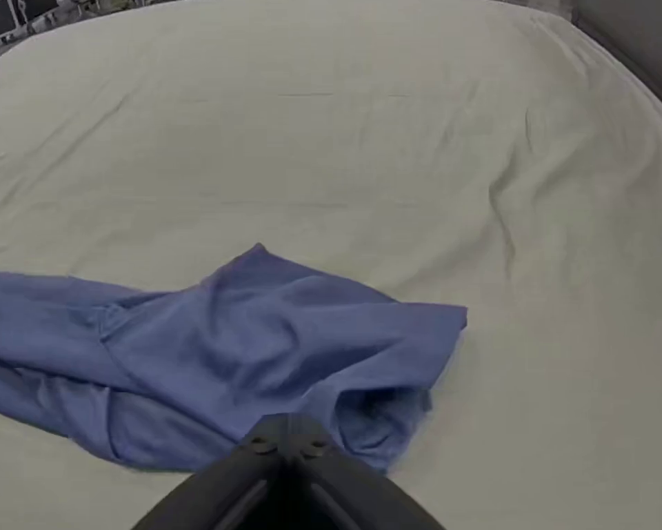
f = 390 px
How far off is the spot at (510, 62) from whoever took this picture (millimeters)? The spot at (510, 62) sits about 609 millimetres away.
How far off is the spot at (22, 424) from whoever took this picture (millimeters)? The spot at (22, 424) sits about 213 millimetres away.
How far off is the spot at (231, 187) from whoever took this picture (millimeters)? The spot at (231, 187) sits about 381 millimetres away.
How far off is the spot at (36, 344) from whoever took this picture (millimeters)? The spot at (36, 344) sits about 236 millimetres away.
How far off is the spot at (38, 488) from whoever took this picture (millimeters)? The spot at (38, 488) sits about 187 millimetres away.
